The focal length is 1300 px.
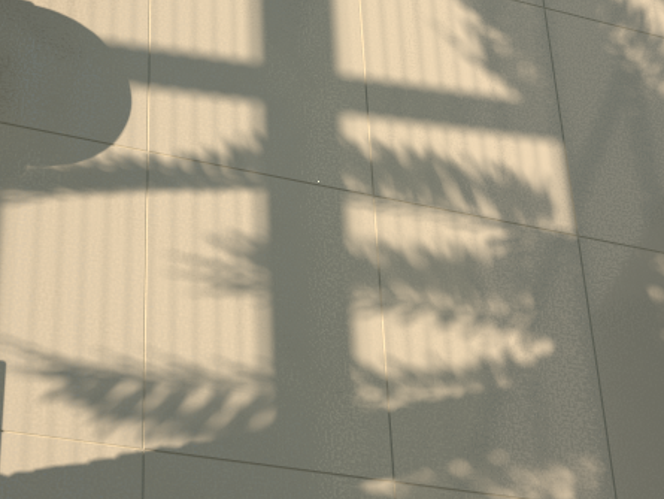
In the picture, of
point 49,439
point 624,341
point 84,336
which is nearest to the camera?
point 49,439

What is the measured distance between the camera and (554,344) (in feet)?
15.4

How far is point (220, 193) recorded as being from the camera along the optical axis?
4.55m

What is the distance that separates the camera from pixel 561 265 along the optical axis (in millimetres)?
4941

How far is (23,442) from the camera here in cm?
374

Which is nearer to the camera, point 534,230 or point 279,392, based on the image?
point 279,392

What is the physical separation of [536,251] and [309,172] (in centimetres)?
89

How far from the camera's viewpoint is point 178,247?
172 inches

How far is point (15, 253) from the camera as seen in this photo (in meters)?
4.12

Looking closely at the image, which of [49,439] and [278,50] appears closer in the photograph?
[49,439]

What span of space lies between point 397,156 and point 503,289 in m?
0.63

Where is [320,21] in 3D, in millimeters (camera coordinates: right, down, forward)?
(-52, -824, 5208)

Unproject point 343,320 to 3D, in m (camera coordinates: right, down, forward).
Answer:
(0.04, 0.24, 4.43)

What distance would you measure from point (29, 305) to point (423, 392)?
132 cm

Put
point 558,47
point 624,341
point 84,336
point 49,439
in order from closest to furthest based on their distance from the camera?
point 49,439
point 84,336
point 624,341
point 558,47

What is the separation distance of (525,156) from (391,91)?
57 centimetres

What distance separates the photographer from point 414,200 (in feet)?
15.9

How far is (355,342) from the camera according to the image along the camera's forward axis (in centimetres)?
439

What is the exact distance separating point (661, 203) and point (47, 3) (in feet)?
7.97

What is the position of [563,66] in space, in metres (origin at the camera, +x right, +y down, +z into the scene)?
(0.91, -0.70, 5.57)

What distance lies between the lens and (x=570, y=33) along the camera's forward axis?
5703 millimetres

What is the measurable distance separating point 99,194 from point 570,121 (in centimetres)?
200

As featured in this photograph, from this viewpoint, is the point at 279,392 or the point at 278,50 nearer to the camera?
the point at 279,392
